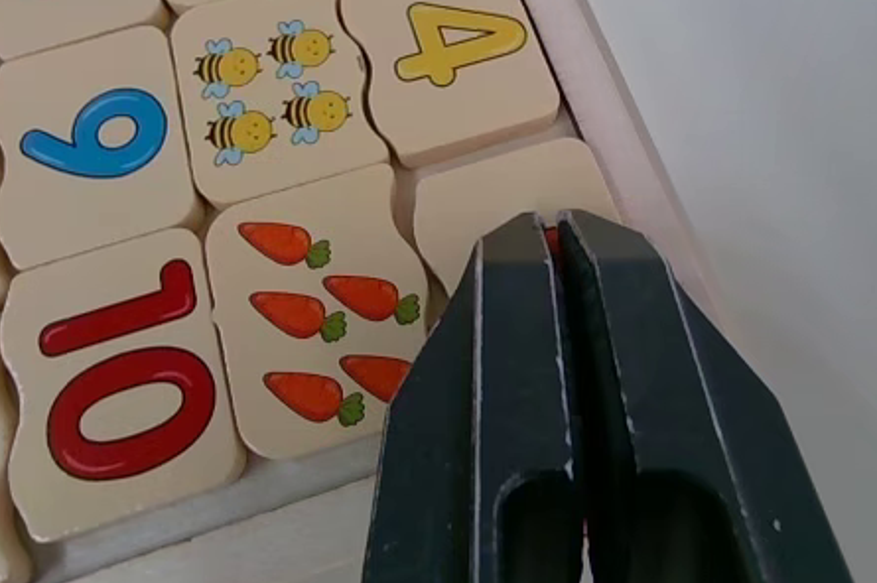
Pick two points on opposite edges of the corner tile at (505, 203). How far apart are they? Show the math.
Real size ≈ 2.8 cm
Opposite edges: (417, 242), (595, 165)
Size in the image = √((595 - 417)² + (242 - 165)²) = 194 px
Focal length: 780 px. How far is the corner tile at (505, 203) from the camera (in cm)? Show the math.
Depth = focal length · real size / size in the image = 780 · 2.8 / 194 = 11.3 cm
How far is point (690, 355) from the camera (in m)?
0.068
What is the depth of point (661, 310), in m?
0.072
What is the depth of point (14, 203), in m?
0.110
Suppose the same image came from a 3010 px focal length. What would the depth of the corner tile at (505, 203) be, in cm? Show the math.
Depth = focal length · real size / size in the image = 3010 · 2.8 / 194 = 43.4 cm
